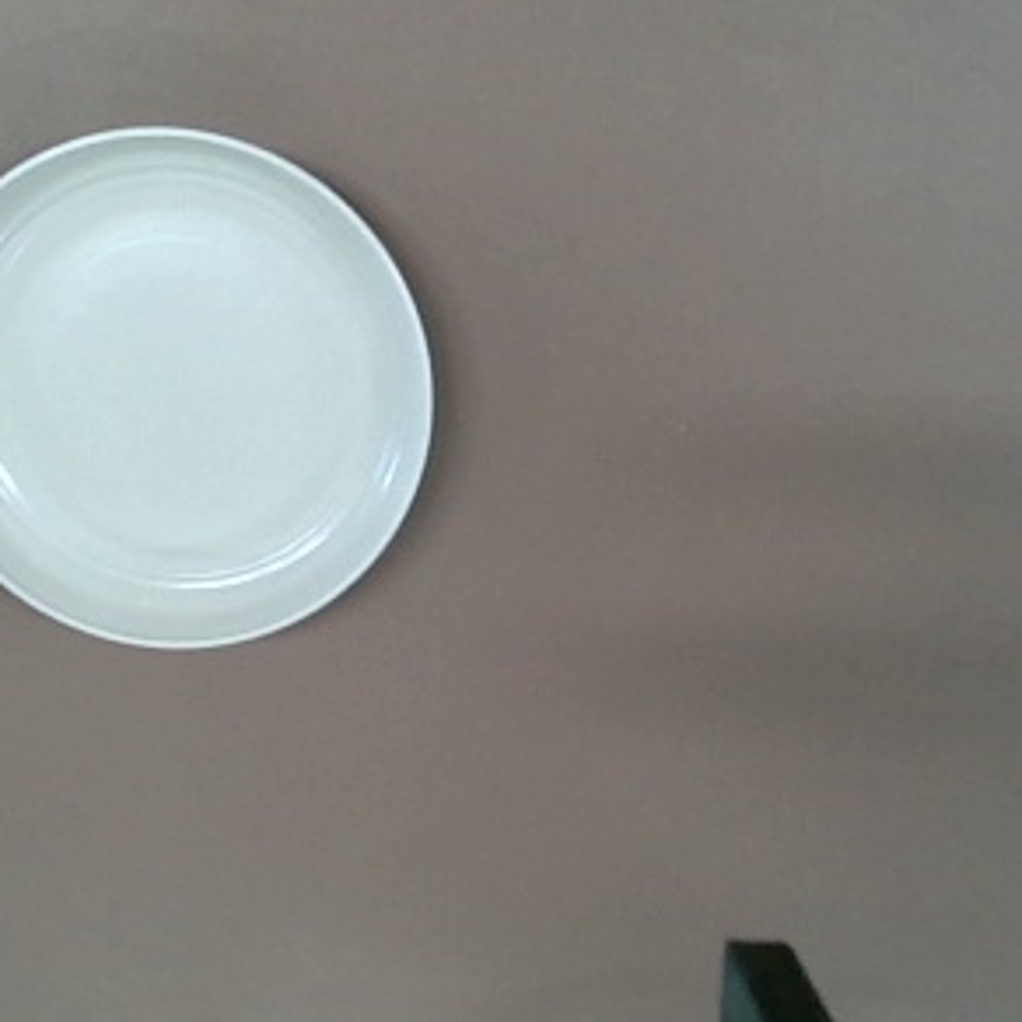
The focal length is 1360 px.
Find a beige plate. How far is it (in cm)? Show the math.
Position in the image: (169, 383)
Edges: (166, 127), (166, 645)
Size in the image = 645 - 127 = 518 px
True size ≈ 20.1 cm
Distance = focal length * true size / size in the image = 1360 * 20.1 / 518 = 52.8 cm
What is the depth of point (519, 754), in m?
0.57
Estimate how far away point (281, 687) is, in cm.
56.5
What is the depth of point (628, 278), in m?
0.52
